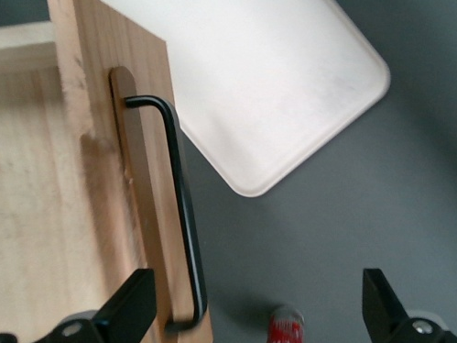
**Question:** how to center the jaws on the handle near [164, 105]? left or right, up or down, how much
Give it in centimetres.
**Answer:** left 5.4, up 7.4

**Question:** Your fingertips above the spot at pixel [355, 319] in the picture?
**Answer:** yes

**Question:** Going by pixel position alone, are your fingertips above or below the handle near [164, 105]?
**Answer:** below

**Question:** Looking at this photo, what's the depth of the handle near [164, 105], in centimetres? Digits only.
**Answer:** 19.7

